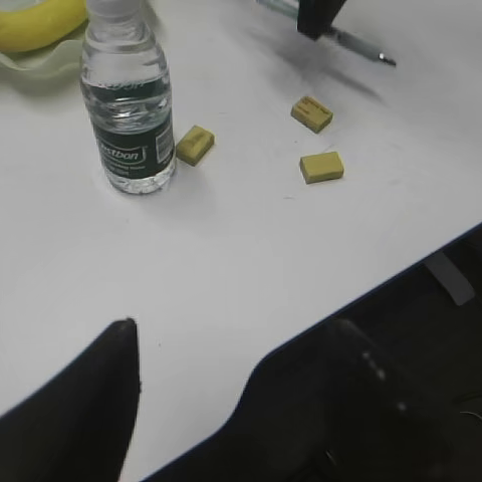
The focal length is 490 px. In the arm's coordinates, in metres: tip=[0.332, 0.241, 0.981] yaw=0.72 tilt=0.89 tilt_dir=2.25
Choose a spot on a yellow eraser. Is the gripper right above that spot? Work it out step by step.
Yellow eraser: at (306, 110)
Where the gripper would land: (208, 453)
Gap right in the image ≈ 0.082 m
Gap up in the image ≈ 0.274 m
Image right, in the arm's axes = (cos(yaw), sin(yaw)) = (cos(0.72), sin(0.72)) = (0.752, 0.659)
Image up, in the arm's axes = (-sin(yaw), cos(yaw)) = (-0.659, 0.752)
Move = gap right × image right + gap up × image up = 0.082 × (0.752, 0.659) + 0.274 × (-0.659, 0.752) = (-0.119, 0.260) m
New position = tip + move = (0.332, 0.241) + (-0.119, 0.260) = (0.213, 0.501) m
Length of the move = √((-0.119)² + 0.260²) = 0.286 m
Lined up (within 0.02 m)? 0.286 ≥ 0.02, so no
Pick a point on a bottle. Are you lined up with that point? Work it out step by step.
Bottle: at (124, 65)
Where the gripper would land: (208, 453)
Gap right in the image ≈ -0.057 m
Gap up in the image ≈ 0.198 m
Image right, in the arm's axes = (cos(yaw), sin(yaw)) = (cos(0.72), sin(0.72)) = (0.752, 0.659)
Image up, in the arm's axes = (-sin(yaw), cos(yaw)) = (-0.659, 0.752)
Move = gap right × image right + gap up × image up = -0.057 × (0.752, 0.659) + 0.198 × (-0.659, 0.752) = (-0.173, 0.111) m
New position = tip + move = (0.332, 0.241) + (-0.173, 0.111) = (0.159, 0.352) m
Length of the move = √((-0.173)² + 0.111²) = 0.206 m
Lined up (within 0.02 m)? 0.206 ≥ 0.02, so no
